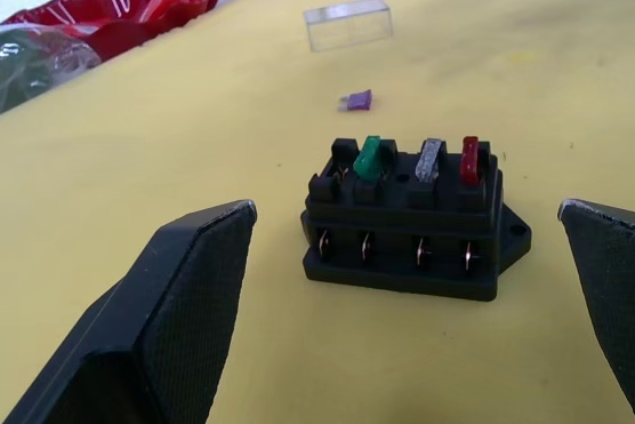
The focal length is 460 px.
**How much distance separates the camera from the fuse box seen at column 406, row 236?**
About 14.6 cm.

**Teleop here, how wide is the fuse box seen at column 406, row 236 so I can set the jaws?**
About 5.0 cm.

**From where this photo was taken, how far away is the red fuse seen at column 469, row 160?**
About 13.9 cm.

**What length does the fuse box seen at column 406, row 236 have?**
About 7.6 cm.

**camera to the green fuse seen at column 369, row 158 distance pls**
About 14.9 cm.

